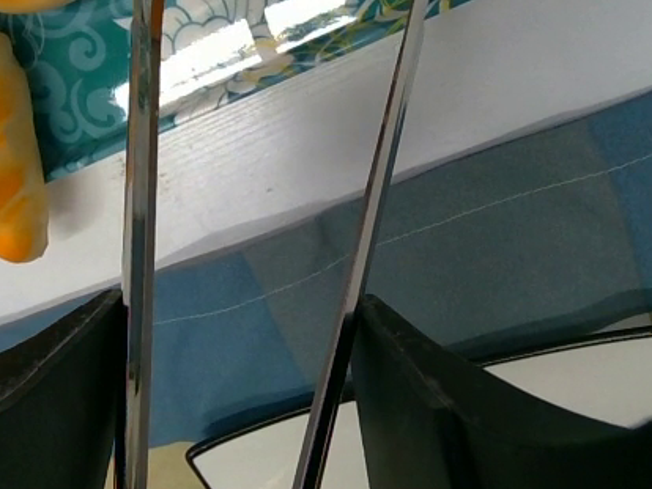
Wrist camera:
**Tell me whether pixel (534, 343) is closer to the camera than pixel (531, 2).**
No

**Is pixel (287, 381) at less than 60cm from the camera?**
Yes

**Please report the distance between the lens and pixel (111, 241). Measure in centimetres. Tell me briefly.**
Depth: 26.1cm.

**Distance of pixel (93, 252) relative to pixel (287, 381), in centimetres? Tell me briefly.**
approx 10.2cm

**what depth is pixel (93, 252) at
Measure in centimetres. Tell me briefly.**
Somewhere near 26.3cm.

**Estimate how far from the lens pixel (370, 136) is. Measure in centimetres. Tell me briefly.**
About 23.5cm from the camera.

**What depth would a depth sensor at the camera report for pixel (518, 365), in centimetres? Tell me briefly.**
Approximately 24.6cm.

